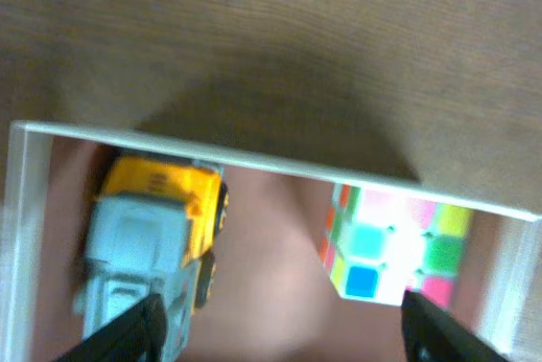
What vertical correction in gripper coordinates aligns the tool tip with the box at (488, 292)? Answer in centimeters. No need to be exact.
down by 9

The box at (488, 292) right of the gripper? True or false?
true

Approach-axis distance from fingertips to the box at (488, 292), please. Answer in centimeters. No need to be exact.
11

